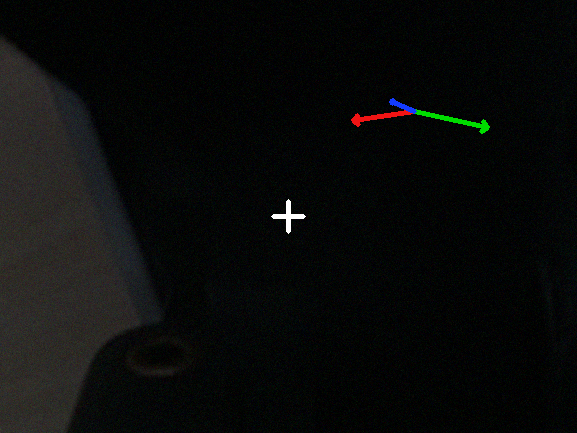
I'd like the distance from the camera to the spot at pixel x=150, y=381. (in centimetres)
7.1 cm.

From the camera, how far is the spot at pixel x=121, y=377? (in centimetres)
7.1 cm.

